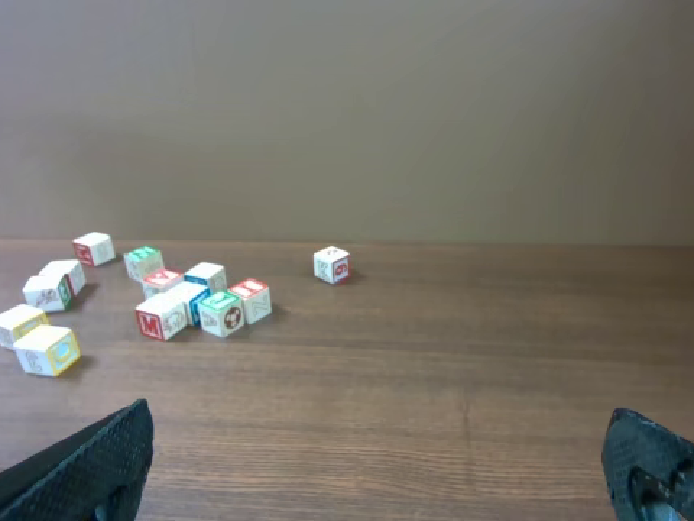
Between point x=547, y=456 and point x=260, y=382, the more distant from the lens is point x=260, y=382.
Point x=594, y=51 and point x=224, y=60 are 43.1 cm apart.
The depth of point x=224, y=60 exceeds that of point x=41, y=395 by 17.7 cm.
